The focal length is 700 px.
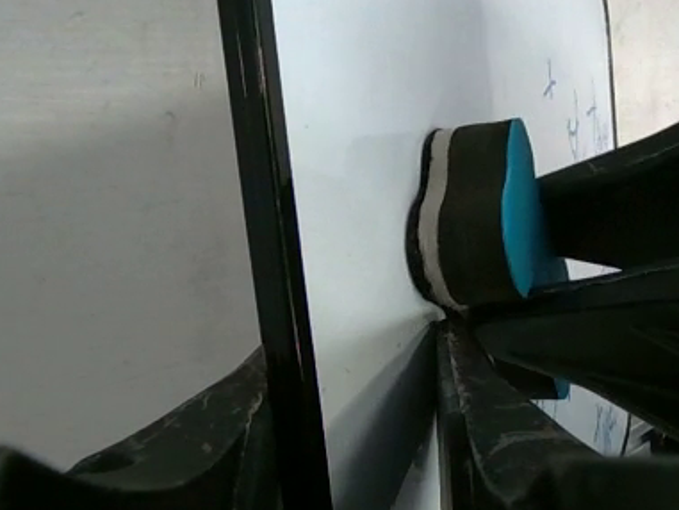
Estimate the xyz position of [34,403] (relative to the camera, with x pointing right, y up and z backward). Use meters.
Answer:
(-0.109, -0.054, -0.261)

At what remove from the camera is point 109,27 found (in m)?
0.270

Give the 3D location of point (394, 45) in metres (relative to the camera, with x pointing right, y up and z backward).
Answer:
(0.011, 0.040, -0.135)

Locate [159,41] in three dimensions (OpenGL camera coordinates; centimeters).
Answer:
(-7.0, 8.4, -28.1)

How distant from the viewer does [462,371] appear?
10.9cm

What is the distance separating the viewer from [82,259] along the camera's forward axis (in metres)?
0.269

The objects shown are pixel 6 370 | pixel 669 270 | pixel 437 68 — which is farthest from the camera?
pixel 6 370

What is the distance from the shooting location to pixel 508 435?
8.3cm

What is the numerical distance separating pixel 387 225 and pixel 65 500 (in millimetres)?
89

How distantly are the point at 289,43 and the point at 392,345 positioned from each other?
2.20 inches

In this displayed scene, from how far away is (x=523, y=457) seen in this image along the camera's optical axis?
7.5 cm

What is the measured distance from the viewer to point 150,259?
0.283 m

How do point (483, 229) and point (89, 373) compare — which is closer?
point (483, 229)

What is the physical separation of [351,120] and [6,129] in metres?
0.180

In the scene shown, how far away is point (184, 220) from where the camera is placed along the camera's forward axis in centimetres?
29.0

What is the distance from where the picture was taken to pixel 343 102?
11.5cm

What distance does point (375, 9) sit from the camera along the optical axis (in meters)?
0.128

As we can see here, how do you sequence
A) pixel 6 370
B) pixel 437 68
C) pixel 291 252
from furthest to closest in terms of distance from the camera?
pixel 6 370
pixel 437 68
pixel 291 252

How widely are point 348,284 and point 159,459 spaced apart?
4.4 centimetres

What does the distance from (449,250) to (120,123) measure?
18.3cm

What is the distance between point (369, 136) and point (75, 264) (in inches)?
7.05

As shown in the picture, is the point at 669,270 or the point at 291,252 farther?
the point at 669,270

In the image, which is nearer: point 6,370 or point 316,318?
point 316,318
